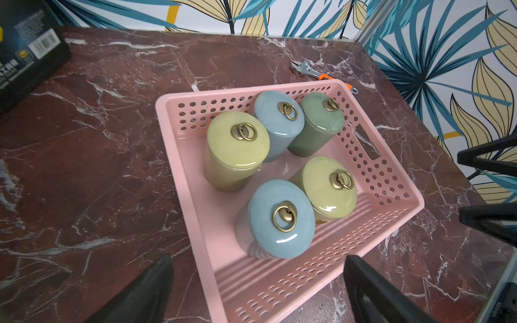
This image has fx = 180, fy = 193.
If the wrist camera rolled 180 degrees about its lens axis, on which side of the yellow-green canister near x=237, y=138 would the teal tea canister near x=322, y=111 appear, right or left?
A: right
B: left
B
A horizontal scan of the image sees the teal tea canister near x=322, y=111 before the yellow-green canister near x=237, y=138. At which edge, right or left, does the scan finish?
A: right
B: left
B
